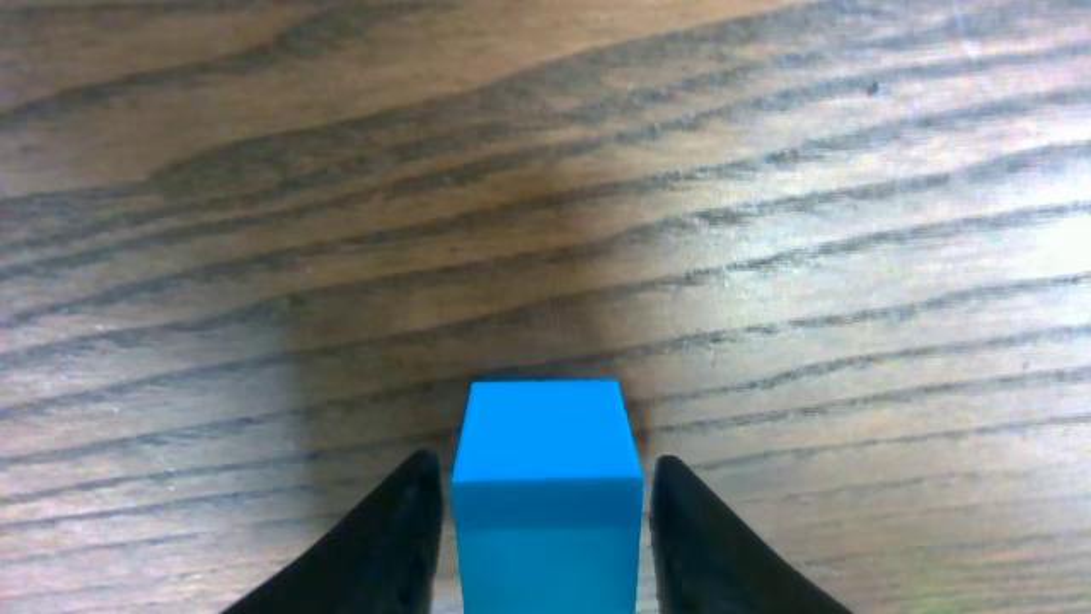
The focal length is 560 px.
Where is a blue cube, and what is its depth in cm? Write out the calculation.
Pixel: (548, 485)
Edge pixels: (452, 497), (641, 497)
Apparent size = 641 − 452 = 189 px
Real size ≈ 2.5 cm
Distance from the camera = focal length × real size ÷ apparent size = 560 × 2.5 ÷ 189 = 7.4 cm
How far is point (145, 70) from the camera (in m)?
0.08
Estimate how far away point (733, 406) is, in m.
0.10
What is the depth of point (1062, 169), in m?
0.08
